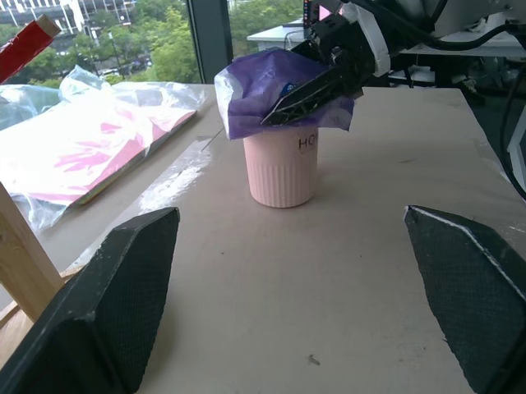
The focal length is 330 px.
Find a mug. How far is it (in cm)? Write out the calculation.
Position in the image: (282, 168)
Edge pixels: (248, 172), (316, 164)
Size in pixels = sqrt((316 - 248)**2 + (172 - 164)**2) = 68 px
True size ~ 7.1 cm
Depth = focal length * true size / size in pixels = 330 * 7.1 / 68 = 34.5 cm
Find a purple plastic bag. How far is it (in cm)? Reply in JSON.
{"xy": [280, 90], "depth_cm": 26.1}
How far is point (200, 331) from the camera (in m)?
0.234
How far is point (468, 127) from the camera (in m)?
0.475
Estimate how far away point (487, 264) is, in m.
0.066
